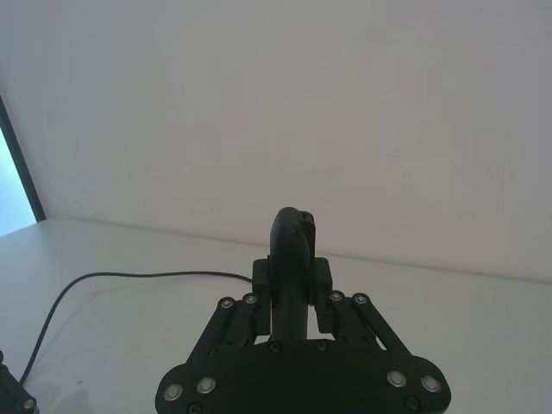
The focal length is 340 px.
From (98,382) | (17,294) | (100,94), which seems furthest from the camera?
(100,94)

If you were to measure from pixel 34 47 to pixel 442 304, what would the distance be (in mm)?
840

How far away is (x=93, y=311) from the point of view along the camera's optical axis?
1.526ft

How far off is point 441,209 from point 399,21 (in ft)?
0.86

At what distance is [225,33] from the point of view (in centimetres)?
50.2

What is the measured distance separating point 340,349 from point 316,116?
0.44 m

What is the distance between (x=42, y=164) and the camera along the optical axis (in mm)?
802

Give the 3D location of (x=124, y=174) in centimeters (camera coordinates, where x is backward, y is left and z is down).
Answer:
(-70.9, 31.4, -6.9)

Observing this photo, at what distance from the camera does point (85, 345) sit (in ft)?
1.34

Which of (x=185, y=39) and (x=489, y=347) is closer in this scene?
(x=489, y=347)

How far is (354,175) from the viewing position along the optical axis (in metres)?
0.52

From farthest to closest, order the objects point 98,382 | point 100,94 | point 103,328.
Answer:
point 100,94, point 103,328, point 98,382

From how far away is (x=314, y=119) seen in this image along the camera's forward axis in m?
0.51

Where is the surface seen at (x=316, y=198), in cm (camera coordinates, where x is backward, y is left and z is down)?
(-56.2, -7.0, -1.4)

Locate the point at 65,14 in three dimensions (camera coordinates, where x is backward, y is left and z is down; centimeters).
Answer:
(-59.4, 37.0, -34.1)

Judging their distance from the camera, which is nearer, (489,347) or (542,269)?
(489,347)

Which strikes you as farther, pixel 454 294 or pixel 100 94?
pixel 100 94

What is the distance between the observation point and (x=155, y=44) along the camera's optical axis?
0.55 metres

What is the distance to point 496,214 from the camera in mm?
471

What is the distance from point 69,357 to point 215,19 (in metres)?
0.49

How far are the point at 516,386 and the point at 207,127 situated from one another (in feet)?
1.75

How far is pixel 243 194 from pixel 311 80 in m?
0.23

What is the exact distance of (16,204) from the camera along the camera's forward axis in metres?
0.86
